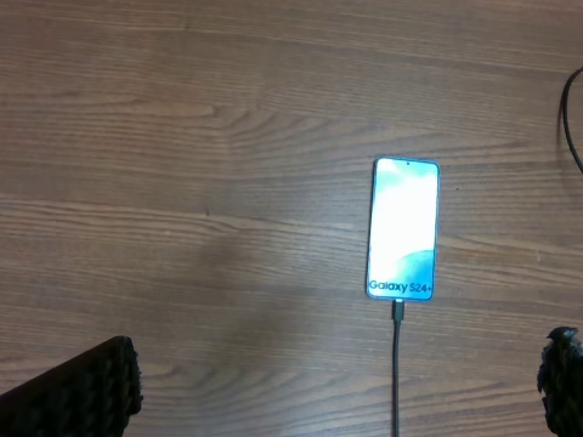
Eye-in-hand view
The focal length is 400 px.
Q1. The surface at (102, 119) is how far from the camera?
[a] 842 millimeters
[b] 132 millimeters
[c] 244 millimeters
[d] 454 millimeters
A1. d

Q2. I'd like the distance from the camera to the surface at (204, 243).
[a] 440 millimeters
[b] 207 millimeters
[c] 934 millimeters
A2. a

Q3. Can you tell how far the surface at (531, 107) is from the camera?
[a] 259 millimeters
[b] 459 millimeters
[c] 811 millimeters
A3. b

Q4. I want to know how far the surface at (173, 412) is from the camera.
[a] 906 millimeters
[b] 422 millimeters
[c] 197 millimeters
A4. b

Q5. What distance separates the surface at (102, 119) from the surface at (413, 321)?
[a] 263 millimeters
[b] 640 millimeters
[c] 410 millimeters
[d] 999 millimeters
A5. c

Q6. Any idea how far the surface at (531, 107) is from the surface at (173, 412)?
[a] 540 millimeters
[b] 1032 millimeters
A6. a

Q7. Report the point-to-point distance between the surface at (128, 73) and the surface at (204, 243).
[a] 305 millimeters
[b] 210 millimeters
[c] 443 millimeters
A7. b

